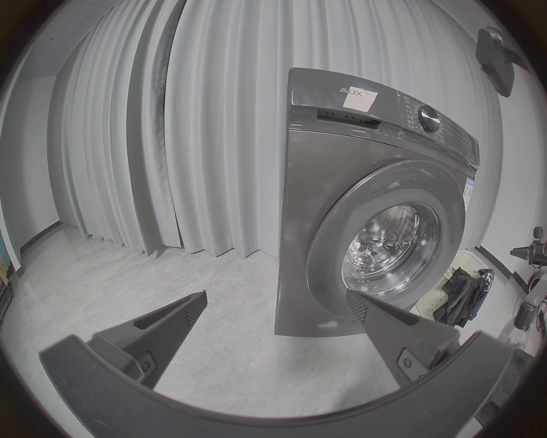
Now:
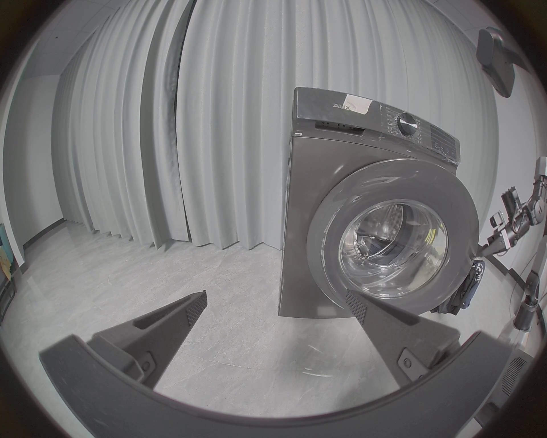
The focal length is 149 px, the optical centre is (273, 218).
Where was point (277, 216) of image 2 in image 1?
[274, 222]
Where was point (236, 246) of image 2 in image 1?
[230, 254]
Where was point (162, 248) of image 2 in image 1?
[154, 255]
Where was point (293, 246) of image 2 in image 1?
[289, 266]
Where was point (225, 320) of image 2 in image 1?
[217, 338]
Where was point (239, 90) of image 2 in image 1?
[231, 84]
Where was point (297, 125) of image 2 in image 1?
[293, 114]
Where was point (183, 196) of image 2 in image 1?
[173, 200]
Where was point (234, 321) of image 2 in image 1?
[226, 339]
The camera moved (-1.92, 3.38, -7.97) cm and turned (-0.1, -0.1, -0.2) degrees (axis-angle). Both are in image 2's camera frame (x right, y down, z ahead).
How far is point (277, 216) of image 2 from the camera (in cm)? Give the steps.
Same point in image 1: (274, 222)
Lens distortion: small
With the camera's turn undone = (274, 222) rotated by (0.1, 0.1, 0.2) degrees = (274, 222)
Parallax in y = 222 - 216 = 6 px, too small to triangulate
Depth ~ 97.1 cm
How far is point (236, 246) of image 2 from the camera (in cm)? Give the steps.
Same point in image 1: (230, 254)
Lens distortion: small
With the camera's turn undone = (230, 254) rotated by (0.1, 0.1, 0.2) degrees = (230, 254)
Parallax in y = 254 - 246 = 8 px, too small to triangulate
Depth ~ 111.7 cm
